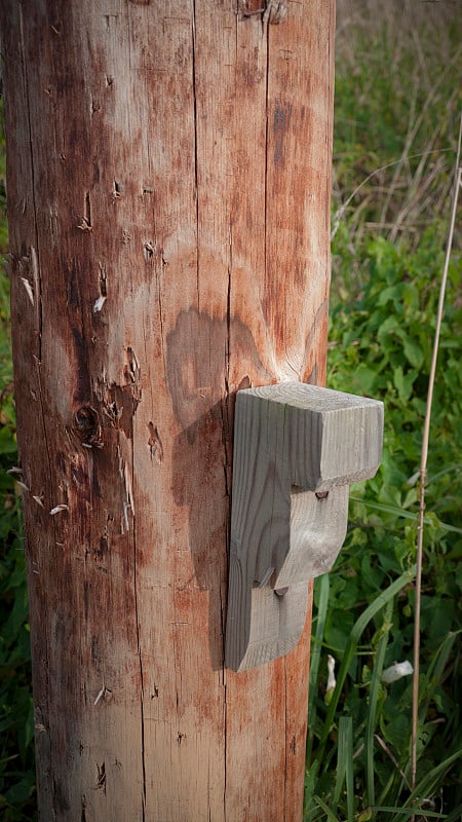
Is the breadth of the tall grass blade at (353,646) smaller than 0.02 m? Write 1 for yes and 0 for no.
1
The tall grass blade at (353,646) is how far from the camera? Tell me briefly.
0.849 m.
